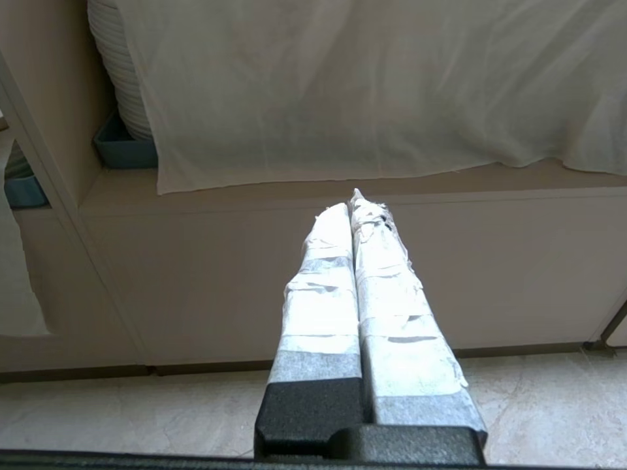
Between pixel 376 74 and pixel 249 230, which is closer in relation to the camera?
pixel 376 74

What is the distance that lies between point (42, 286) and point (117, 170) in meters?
0.20

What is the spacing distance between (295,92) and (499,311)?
47.2 cm

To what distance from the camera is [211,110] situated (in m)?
0.52

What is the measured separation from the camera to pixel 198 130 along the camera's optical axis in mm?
534

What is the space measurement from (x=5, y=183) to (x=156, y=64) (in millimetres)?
226

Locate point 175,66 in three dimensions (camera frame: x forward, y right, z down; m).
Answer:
(0.489, -0.162, -0.196)

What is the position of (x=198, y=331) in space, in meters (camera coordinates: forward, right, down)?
(0.679, -0.188, 0.157)

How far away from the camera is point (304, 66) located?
19.77 inches

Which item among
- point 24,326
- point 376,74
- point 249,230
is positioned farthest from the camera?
point 24,326

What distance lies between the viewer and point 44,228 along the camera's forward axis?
0.53 meters

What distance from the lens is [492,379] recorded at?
747 millimetres

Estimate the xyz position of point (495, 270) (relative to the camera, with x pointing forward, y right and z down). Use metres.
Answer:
(0.614, 0.268, 0.053)

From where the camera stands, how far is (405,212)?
0.54 m

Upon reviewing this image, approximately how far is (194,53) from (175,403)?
58.2 cm

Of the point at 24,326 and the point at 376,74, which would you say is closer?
the point at 376,74

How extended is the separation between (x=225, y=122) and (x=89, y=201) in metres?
0.20

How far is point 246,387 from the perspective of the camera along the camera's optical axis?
75.7cm

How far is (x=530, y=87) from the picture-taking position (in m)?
0.53

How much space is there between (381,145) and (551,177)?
22.6cm

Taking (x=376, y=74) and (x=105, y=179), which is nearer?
(x=376, y=74)

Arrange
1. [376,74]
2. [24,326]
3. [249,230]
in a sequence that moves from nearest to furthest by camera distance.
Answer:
1. [376,74]
2. [249,230]
3. [24,326]

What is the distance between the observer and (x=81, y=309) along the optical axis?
0.63 meters
